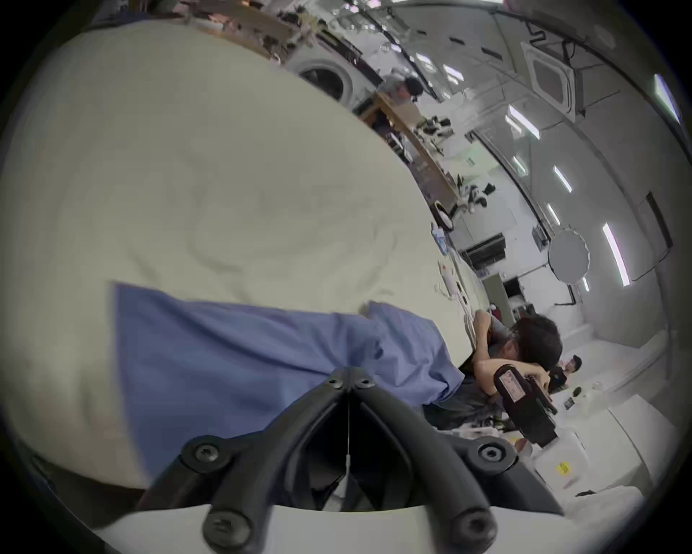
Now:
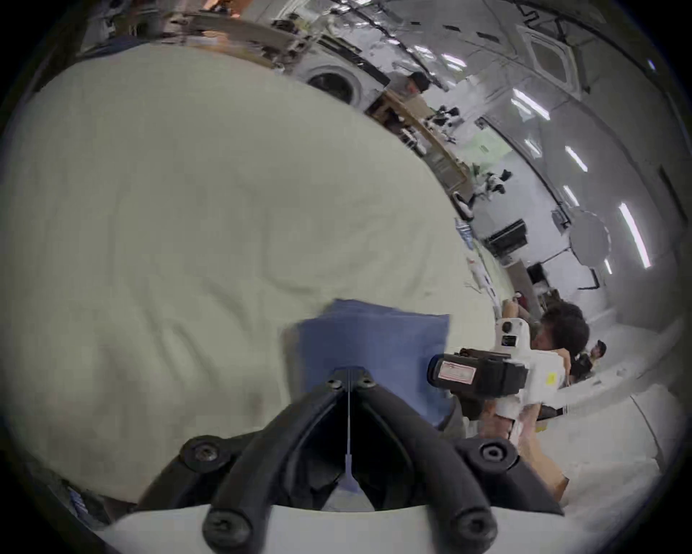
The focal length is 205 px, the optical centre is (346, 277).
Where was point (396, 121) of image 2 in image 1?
[385, 124]
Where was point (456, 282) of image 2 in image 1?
[424, 285]
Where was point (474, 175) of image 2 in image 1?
[458, 187]
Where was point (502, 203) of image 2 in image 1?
[483, 217]
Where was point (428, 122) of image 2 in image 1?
[418, 131]
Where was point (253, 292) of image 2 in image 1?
[173, 266]
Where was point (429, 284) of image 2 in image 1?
[391, 283]
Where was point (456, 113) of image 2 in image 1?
[447, 124]
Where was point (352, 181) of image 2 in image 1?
[316, 168]
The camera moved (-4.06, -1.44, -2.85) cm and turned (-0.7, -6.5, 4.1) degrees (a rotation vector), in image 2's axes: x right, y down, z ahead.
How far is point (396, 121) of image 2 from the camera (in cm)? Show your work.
Match in image 1: (385, 124)
Lens distortion: too large to triangulate
Estimated depth ≈ 175.1 cm
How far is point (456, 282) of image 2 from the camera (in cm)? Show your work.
Match in image 1: (424, 285)
Lens distortion: too large to triangulate
Estimated depth ≈ 49.2 cm
